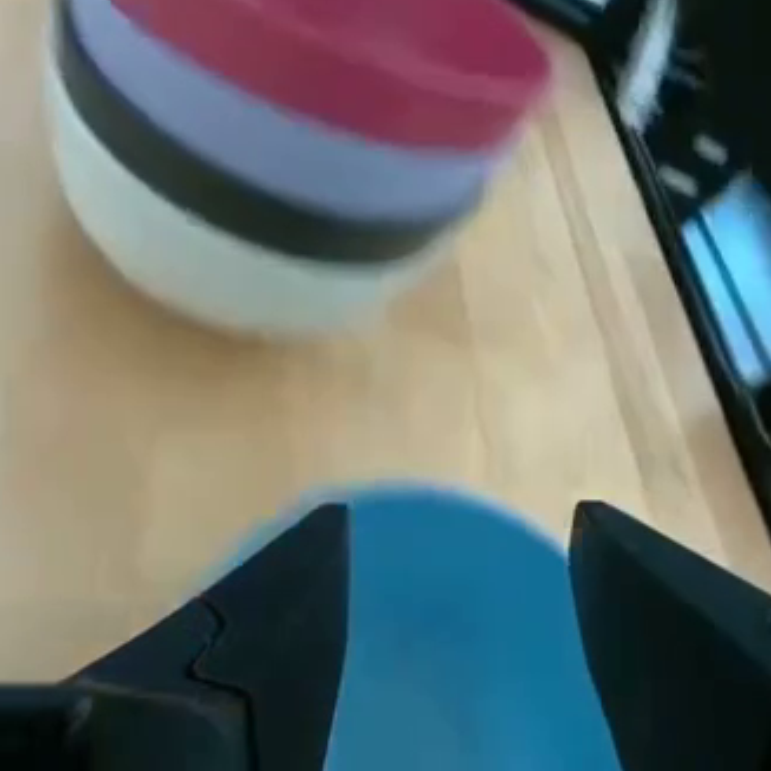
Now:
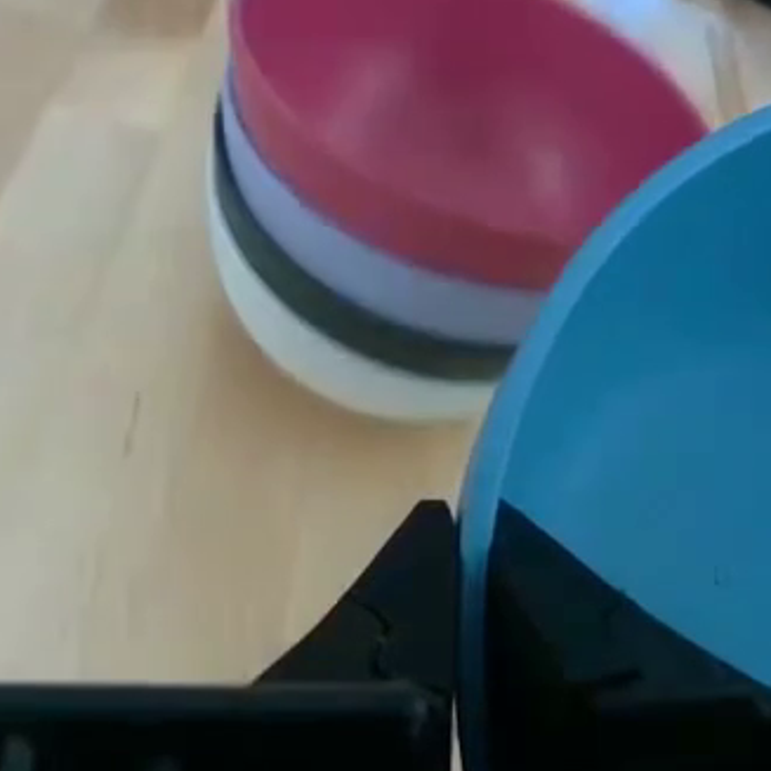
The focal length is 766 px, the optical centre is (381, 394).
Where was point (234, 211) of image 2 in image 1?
[77, 73]
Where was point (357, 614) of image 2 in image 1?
on the gripper
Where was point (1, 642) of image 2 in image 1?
out of view
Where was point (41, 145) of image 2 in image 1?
out of view
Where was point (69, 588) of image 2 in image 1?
out of view
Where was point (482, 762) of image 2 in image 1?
on the gripper
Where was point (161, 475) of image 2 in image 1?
out of view
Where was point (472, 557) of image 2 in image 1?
on the gripper
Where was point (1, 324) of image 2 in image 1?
out of view
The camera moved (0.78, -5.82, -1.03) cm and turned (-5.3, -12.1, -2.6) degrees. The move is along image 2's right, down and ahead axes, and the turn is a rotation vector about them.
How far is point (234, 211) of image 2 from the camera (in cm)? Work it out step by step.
Same point in image 1: (77, 73)
Lens distortion: small
Without the rotation = (77, 73) rotated by (5.3, 12.1, 2.6) degrees = (259, -2)
Disparity in y = -2 - 211 = -213 px
Pixels from centre = -2 - 394 = -396 px
Depth = (focal length * move down - pixels from centre * move ahead) / disparity = (766 * (-5.82) - (-396) * (-1.03)) / (-213) = (-4458.12 - 407.88) / (-213) = -4866 / (-213) = 22.8 cm
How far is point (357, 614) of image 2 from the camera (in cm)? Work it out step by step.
Same point in image 1: it moves with the camera, so can't triangulate
Estimated depth ~ 7.0 cm
